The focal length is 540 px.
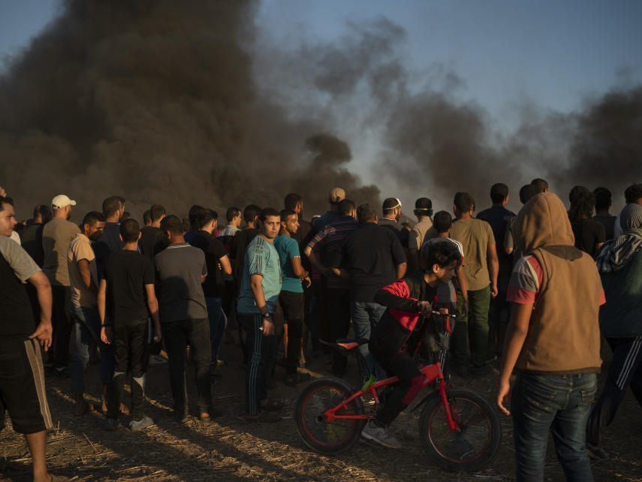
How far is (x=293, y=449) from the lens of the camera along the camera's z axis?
14.7 feet

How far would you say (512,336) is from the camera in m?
2.71

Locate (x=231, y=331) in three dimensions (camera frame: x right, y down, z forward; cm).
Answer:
(-144, 146, 868)

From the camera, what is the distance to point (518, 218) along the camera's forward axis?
291cm

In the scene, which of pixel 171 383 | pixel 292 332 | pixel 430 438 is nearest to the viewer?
pixel 430 438

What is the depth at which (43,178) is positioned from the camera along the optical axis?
25741mm

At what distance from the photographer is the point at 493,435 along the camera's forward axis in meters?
3.83

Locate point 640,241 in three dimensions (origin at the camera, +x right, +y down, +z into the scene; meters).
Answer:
(2.43, 0.00, 4.15)

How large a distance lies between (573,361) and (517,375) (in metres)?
0.29

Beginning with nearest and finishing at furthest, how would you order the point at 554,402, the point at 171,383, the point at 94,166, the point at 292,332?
1. the point at 554,402
2. the point at 171,383
3. the point at 292,332
4. the point at 94,166

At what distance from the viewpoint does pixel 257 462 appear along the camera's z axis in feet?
13.7

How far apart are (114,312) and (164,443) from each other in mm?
1229

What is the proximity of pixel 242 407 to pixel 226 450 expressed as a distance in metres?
1.07

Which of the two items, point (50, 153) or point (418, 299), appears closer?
point (418, 299)

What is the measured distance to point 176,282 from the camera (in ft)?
16.3

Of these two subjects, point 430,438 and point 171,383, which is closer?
point 430,438

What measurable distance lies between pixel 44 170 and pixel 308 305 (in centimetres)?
2344

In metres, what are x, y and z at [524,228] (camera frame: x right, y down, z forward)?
(1.06, -0.06, 2.83)

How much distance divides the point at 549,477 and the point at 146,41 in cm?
3133

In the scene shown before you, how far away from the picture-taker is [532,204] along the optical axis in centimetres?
283

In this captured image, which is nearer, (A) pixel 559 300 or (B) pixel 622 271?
(A) pixel 559 300

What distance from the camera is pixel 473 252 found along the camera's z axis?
5942 mm

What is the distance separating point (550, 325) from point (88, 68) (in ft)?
104
